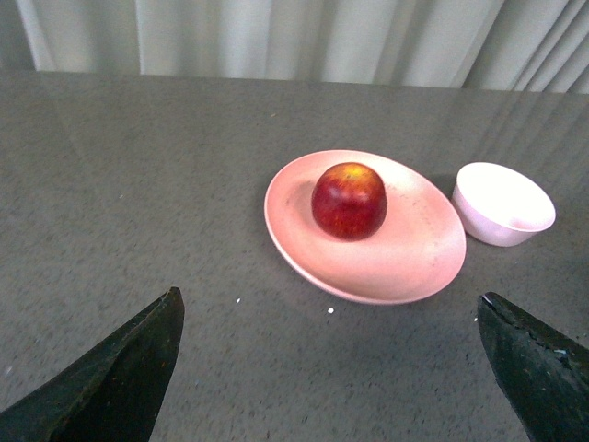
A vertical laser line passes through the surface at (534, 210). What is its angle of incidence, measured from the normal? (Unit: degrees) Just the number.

69

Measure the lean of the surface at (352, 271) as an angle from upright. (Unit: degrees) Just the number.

89

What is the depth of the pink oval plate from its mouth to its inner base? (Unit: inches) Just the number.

0.9

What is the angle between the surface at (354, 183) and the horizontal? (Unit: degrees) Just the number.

14

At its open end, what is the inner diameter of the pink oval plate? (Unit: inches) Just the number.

8.3

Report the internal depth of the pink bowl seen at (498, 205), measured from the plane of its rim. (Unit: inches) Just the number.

1.6

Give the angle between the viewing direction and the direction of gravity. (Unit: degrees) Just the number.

45

